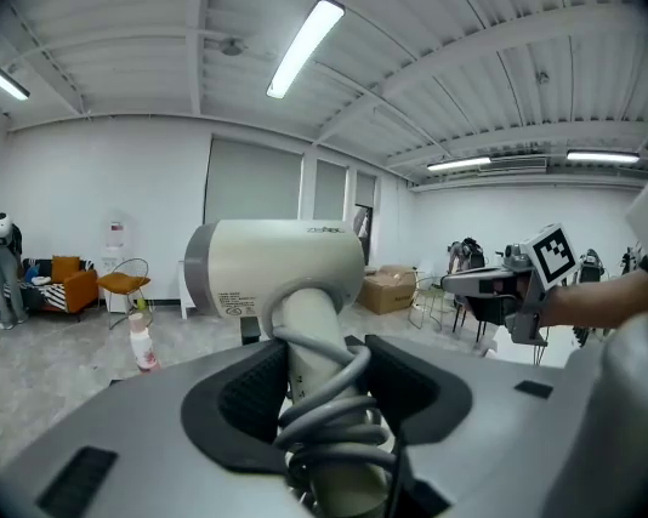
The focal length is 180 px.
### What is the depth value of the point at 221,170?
Around 2.34 m.

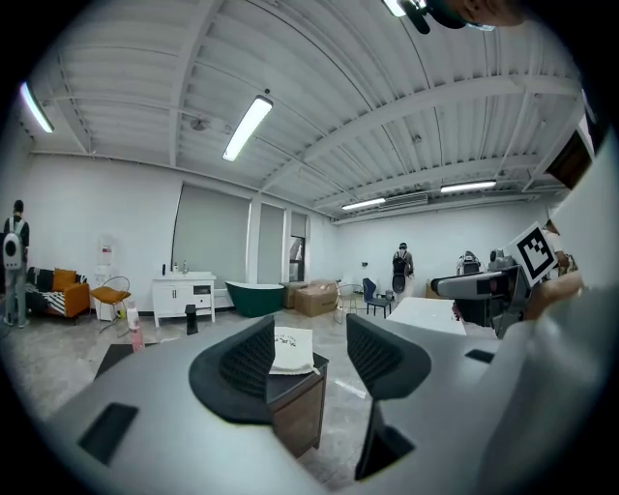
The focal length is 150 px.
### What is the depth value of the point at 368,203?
Around 3.33 m.

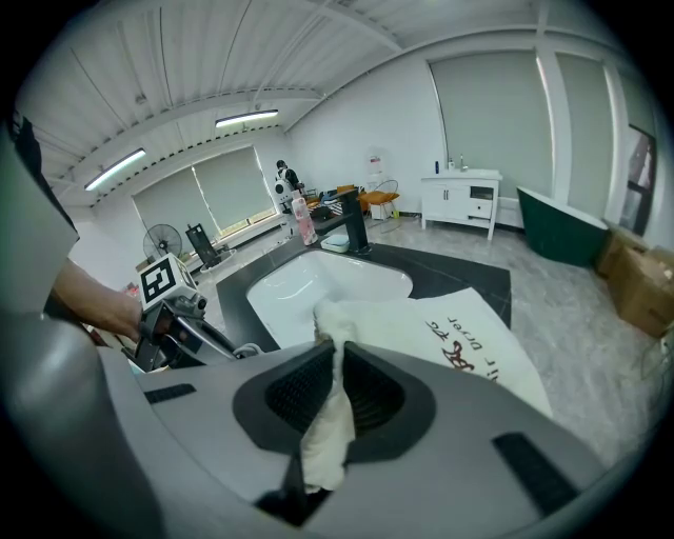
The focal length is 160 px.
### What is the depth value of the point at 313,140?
Around 3.33 m.

